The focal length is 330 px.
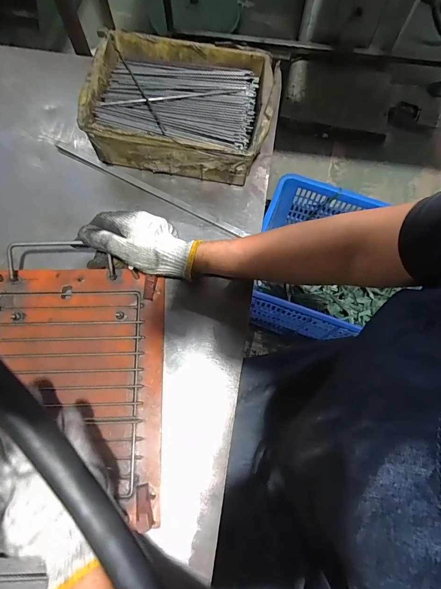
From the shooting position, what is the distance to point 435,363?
0.234m

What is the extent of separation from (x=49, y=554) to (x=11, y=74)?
68.9 cm

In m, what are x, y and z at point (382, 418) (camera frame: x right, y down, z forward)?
(0.126, 0.096, 0.252)

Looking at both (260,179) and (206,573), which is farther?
(260,179)

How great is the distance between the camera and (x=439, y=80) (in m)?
1.405

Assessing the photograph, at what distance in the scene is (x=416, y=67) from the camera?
138.0 centimetres

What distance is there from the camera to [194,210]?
48.5 cm

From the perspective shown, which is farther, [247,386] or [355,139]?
[355,139]

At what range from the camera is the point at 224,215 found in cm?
48.7

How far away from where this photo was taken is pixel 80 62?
57.9 cm

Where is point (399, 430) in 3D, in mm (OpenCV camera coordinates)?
(128, 97, 232)

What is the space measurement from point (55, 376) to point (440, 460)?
0.393 m

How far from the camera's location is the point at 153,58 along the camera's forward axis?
1.685 feet

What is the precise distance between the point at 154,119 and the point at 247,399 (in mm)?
456

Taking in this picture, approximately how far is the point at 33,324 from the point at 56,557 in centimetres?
25.4

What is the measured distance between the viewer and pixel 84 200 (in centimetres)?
49.0

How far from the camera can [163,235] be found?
1.346 feet

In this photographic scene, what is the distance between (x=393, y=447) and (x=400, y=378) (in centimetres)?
5.4

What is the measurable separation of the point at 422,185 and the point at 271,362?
117.4 cm

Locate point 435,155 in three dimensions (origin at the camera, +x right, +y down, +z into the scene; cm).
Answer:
(89.1, -57.2, 139.2)

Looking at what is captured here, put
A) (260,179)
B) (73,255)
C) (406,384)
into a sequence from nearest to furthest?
(406,384) < (73,255) < (260,179)

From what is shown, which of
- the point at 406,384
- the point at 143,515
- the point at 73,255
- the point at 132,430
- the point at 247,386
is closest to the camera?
the point at 406,384

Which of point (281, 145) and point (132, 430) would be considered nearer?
point (132, 430)
